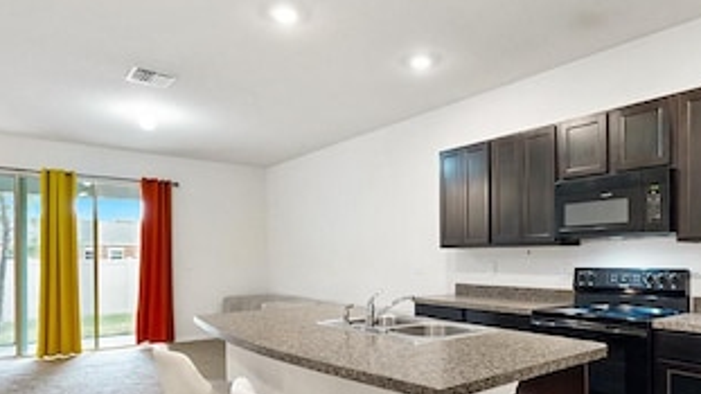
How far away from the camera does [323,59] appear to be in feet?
12.3

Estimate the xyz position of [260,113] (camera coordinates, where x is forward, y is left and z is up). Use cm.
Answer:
(510, 89, 81)

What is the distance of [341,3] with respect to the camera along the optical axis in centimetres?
294

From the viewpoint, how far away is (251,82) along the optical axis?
4.22 metres

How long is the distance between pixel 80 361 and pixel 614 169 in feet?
19.3

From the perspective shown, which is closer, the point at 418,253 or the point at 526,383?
the point at 526,383

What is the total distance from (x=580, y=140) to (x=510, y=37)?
848 mm

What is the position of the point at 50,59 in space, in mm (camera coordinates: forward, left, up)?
(3812, 2173, 980)

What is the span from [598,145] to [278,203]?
519 centimetres

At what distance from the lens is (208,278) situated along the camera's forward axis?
23.8ft

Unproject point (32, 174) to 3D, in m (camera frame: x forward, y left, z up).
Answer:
(6.19, 3.82, 0.24)

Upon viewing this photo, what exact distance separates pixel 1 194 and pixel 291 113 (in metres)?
3.83

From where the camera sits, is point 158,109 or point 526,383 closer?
point 526,383

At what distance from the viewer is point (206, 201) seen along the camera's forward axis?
7.37m

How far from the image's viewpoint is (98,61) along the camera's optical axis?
3.84m

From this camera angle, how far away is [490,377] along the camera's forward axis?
1.37 meters

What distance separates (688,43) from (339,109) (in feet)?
9.57

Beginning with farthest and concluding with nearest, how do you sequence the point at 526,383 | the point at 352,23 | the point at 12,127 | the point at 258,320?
1. the point at 12,127
2. the point at 352,23
3. the point at 258,320
4. the point at 526,383

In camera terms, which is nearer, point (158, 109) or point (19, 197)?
point (158, 109)

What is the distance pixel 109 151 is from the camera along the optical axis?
21.9ft

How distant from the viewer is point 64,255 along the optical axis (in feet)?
20.0

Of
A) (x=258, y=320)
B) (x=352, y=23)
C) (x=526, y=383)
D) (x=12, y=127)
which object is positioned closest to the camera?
(x=526, y=383)

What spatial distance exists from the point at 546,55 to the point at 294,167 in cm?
432
